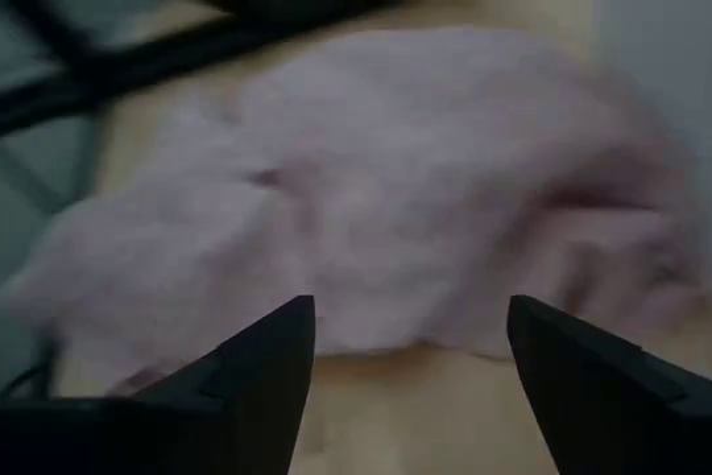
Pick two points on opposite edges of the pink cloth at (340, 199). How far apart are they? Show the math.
Physical size ≈ 32.5 cm
Opposite edges: (61, 217), (685, 179)
Size in the image = √((685 − 61)² + (217 − 179)²) = 625 px
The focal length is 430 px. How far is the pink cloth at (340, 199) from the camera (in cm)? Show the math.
Distance from the camera = focal length × physical size ÷ size in the image = 430 × 32.5 ÷ 625 = 22.4 cm
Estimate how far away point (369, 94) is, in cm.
27.0
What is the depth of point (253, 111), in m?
0.305
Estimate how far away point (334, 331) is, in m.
0.245
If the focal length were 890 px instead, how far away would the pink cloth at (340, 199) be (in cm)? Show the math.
Distance from the camera = focal length × physical size ÷ size in the image = 890 × 32.5 ÷ 625 = 46.3 cm
